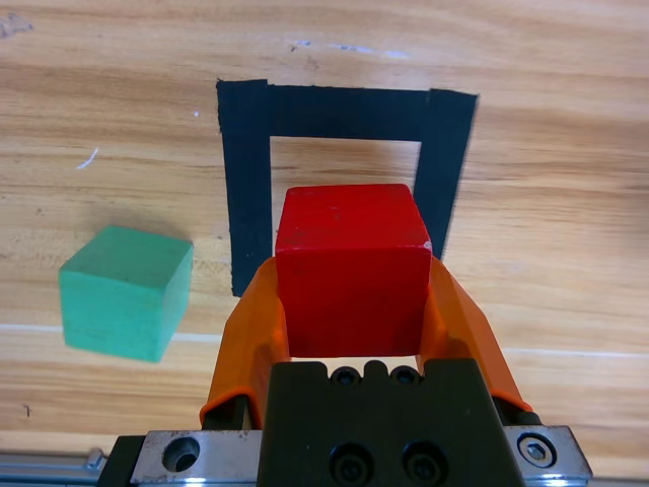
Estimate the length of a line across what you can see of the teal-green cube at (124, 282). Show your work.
Actual span ~ 5.6 cm
Opposite edges: (111, 354), (134, 229)
Span in pixels = sqrt((134 - 111)**2 + (354 - 229)**2) = 127 px
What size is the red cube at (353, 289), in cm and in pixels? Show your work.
Actual span ~ 5.2 cm
Opposite edges: (353, 186), (353, 355)
Span in pixels = 355 - 186 = 169 px
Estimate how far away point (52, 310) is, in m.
0.21
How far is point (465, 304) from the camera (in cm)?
10.5
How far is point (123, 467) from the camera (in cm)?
7.0
